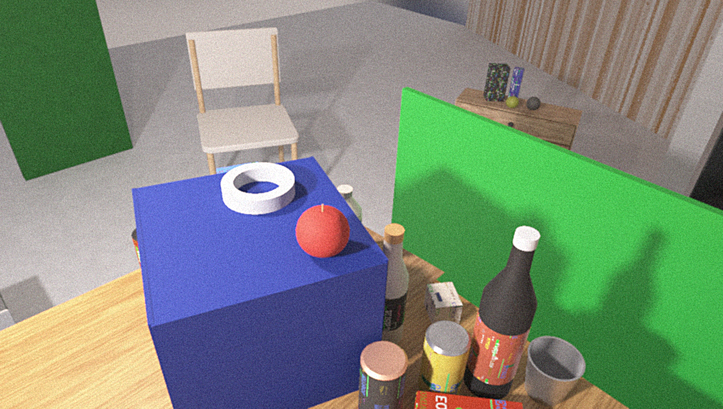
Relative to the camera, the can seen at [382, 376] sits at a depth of 668 mm.
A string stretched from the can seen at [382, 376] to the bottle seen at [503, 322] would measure 180 mm.
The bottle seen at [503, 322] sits 684 mm from the camera.
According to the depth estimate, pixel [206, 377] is 632 mm from the camera.
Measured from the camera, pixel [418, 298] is 958 mm away.
